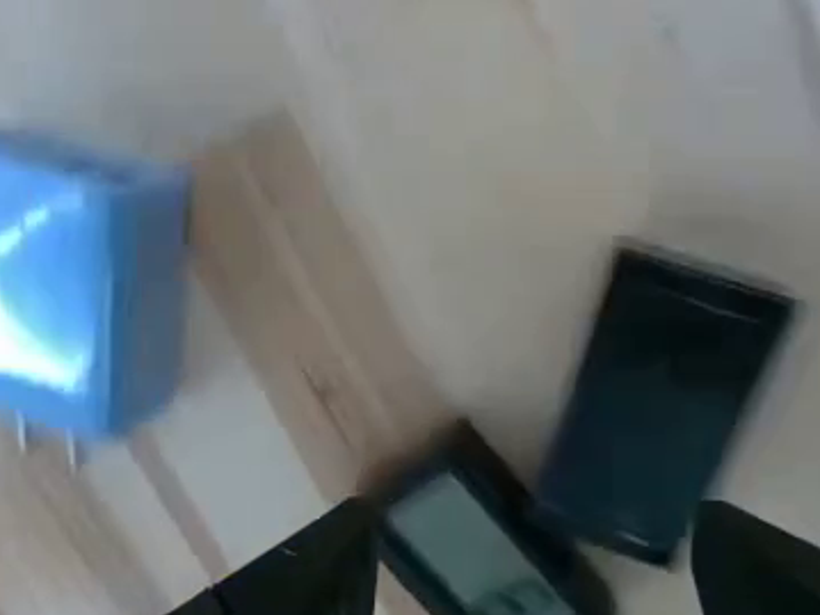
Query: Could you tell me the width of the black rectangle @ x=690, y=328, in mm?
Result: 31 millimetres.
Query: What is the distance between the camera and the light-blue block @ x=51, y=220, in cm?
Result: 13.7 centimetres.
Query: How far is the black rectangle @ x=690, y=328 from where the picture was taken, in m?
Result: 0.134 metres.
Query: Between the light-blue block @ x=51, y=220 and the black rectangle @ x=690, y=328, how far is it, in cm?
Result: 11.9 centimetres.
